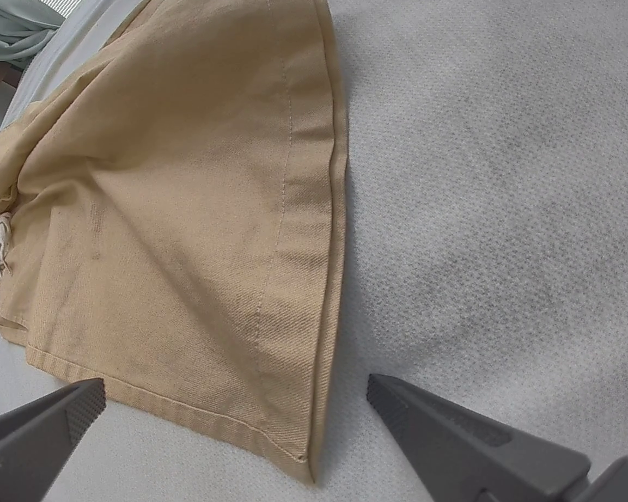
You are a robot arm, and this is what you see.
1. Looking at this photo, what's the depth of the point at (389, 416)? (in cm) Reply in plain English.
Approximately 7.8 centimetres.
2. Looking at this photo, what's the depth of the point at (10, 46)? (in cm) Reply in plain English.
Approximately 50.9 centimetres.
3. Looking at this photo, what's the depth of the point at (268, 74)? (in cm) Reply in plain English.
Approximately 11.2 centimetres.
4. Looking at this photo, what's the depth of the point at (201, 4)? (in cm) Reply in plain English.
Approximately 10.1 centimetres.
